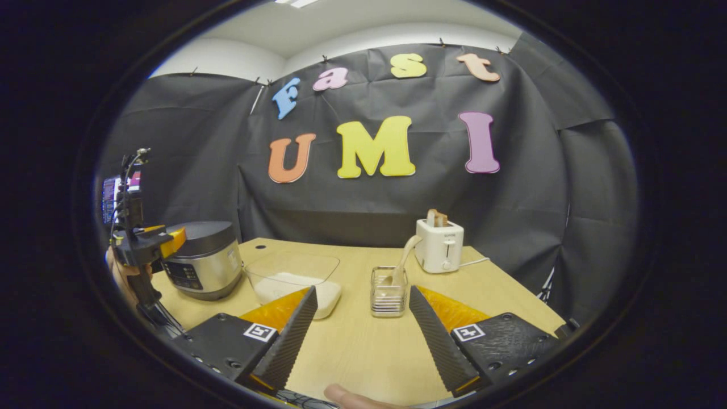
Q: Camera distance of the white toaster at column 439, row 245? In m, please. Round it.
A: around 0.52 meters
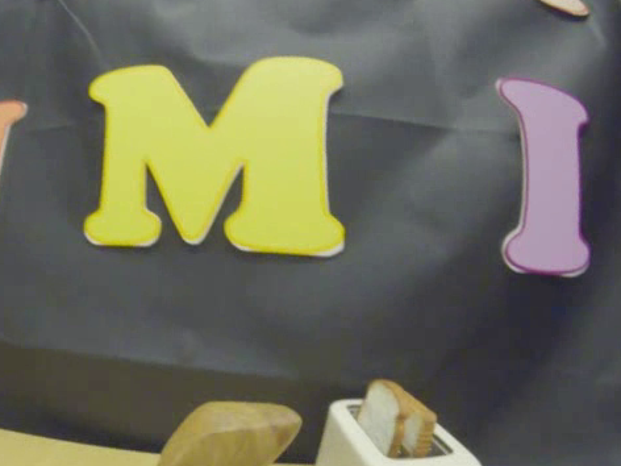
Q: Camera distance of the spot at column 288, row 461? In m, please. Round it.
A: around 0.55 meters
